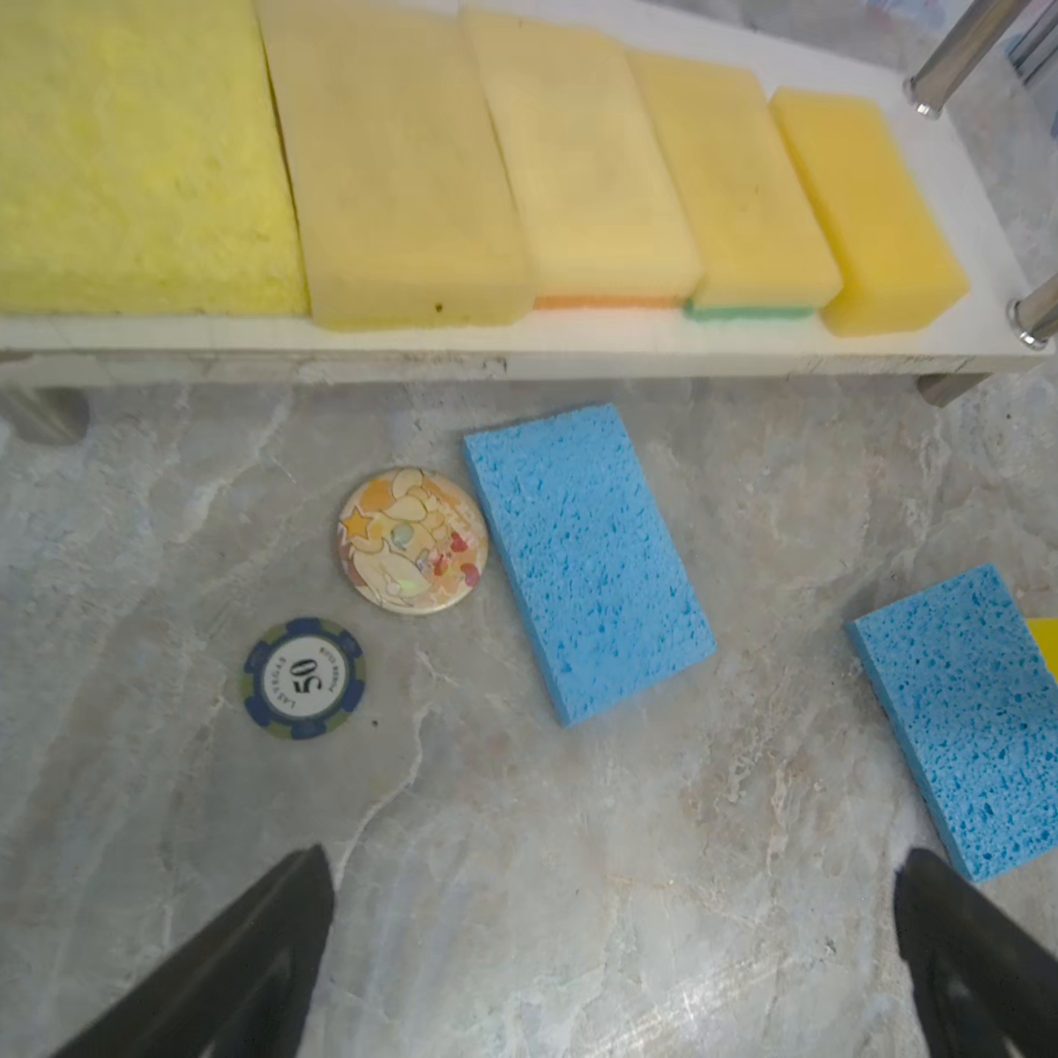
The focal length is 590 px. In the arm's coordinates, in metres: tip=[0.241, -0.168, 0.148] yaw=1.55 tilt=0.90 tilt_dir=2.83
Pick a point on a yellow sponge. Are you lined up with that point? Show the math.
Yellow sponge: pixel (122, 185)
Where the gripper would land, going straight down: (473, 840)
Gap right in the image ≈ -0.120 m
Gap up in the image ≈ 0.159 m
Image right, in the arm's axes = (cos(yaw), sin(yaw)) = (cos(1.55), sin(1.55)) = (0.021, 1.000)
Image up, in the arm's axes = (-sin(yaw), cos(yaw)) = (-1.000, 0.021)
Move = gap right × image right + gap up × image up = -0.120 × (0.021, 1.000) + 0.159 × (-1.000, 0.021) = (-0.162, -0.117) m
Target = tip + move = (0.241, -0.168) + (-0.162, -0.117) = (0.079, -0.285) m
Length of the move = √((-0.162)² + (-0.117)²) = 0.200 m
Lined up (within 0.02 m)? 0.200 ≥ 0.02, so no
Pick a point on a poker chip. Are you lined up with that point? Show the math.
Poker chip: pixel (303, 674)
Where the gripper would land, going straight down: (473, 840)
Gap right in the image ≈ -0.065 m
Gap up in the image ≈ 0.052 m
Image right, in the arm's axes = (cos(yaw), sin(yaw)) = (cos(1.55), sin(1.55)) = (0.021, 1.000)
Image up, in the arm's axes = (-sin(yaw), cos(yaw)) = (-1.000, 0.021)
Move = gap right × image right + gap up × image up = -0.065 × (0.021, 1.000) + 0.052 × (-1.000, 0.021) = (-0.053, -0.064) m
Target = tip + move = (0.241, -0.168) + (-0.053, -0.064) = (0.188, -0.232) m
Length of the move = √((-0.053)² + (-0.064)²) = 0.083 m
Lined up (within 0.02 m)? 0.083 ≥ 0.02, so no
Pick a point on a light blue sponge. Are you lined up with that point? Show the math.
Light blue sponge: pixel (1009, 777)
Where the gripper would land, going straight down: (473, 840)
Gap right in the image ≈ 0.242 m
Gap up in the image ≈ 0.020 m
Image right, in the arm's axes = (cos(yaw), sin(yaw)) = (cos(1.55), sin(1.55)) = (0.021, 1.000)
Image up, in the arm's axes = (-sin(yaw), cos(yaw)) = (-1.000, 0.021)
Move = gap right × image right + gap up × image up = 0.242 × (0.021, 1.000) + 0.020 × (-1.000, 0.021) = (-0.015, 0.242) m
Target = tip + move = (0.241, -0.168) + (-0.015, 0.242) = (0.226, 0.074) m
Length of the move = √((-0.015)² + 0.242²) = 0.242 m
Lined up (within 0.02 m)? 0.242 ≥ 0.02, so no
